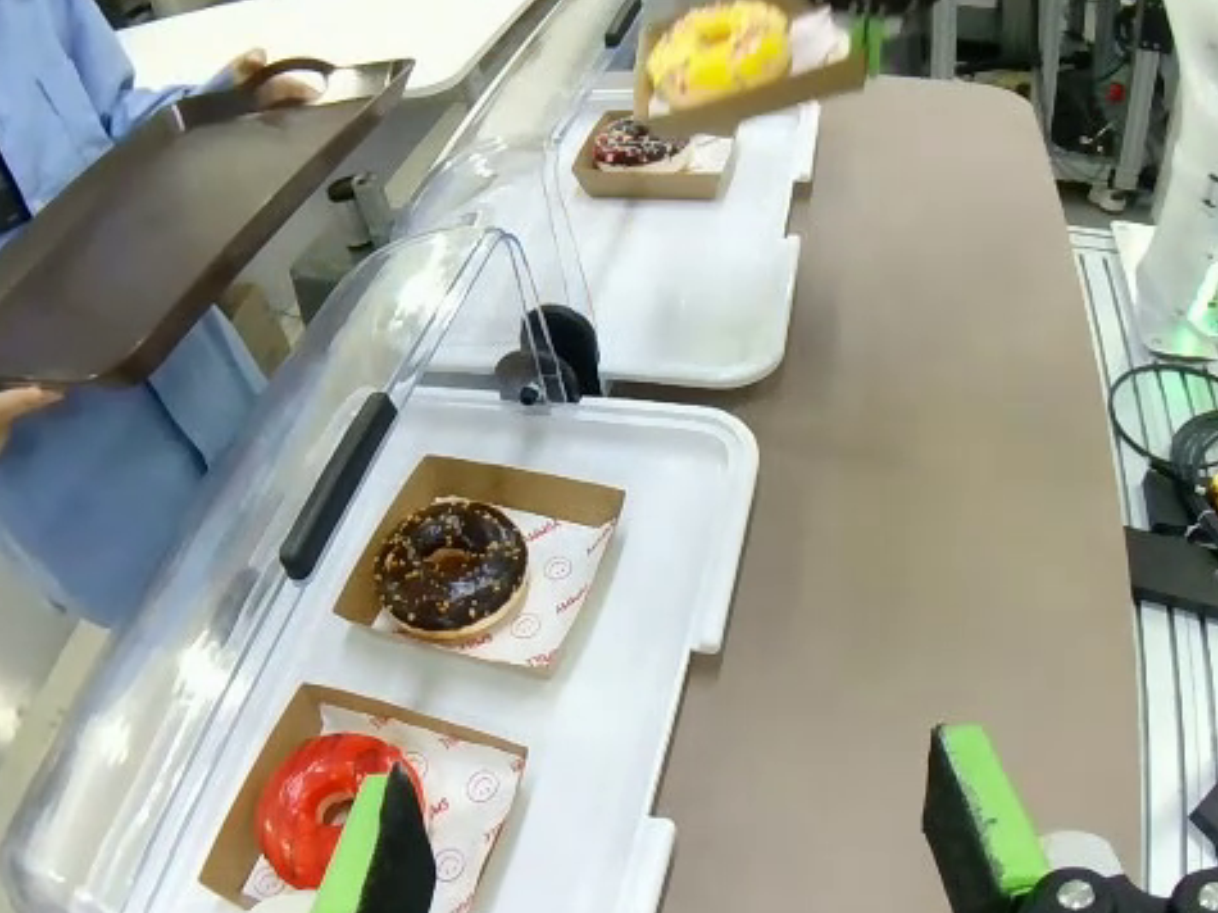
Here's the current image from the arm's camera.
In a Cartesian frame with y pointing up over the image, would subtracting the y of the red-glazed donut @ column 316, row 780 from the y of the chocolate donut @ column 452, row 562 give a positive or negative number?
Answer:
positive
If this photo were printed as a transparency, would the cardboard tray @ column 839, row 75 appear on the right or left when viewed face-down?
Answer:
left
